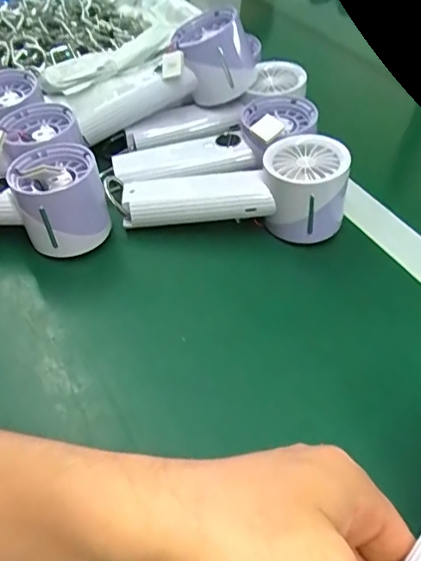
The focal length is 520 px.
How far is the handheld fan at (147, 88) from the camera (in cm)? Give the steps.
Edges: (81, 133), (246, 40)
True span ≈ 17.1 cm
Apparent span = sqrt((246 - 81)^2 + (133 - 40)^2) = 189 px
Distance = focal length * true span / apparent span = 520 * 17.1 / 189 = 47.0 cm
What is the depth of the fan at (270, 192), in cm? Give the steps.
Edges: (104, 189), (347, 189)
True span ≈ 19.1 cm
Apparent span = 347 - 104 = 243 px
Distance = focal length * true span / apparent span = 520 * 19.1 / 243 = 40.9 cm
